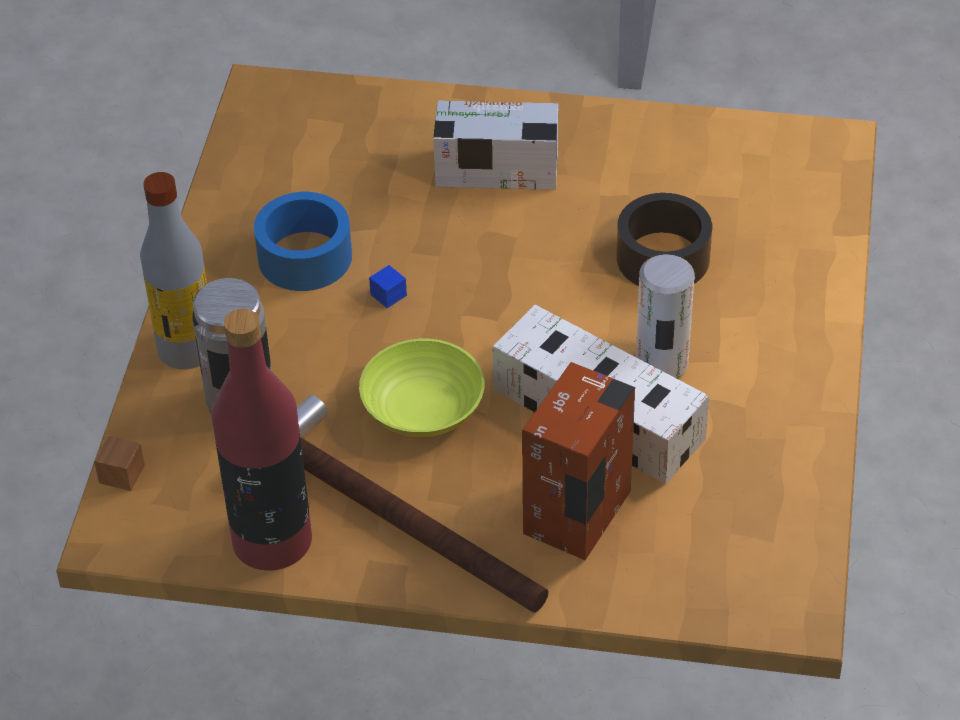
pixel column 516, row 627 distance to camera (cm) ... 214
camera depth of the box at pixel column 577, row 460 (cm) ... 208
the hammer at pixel column 412, row 517 camera depth (cm) ... 219
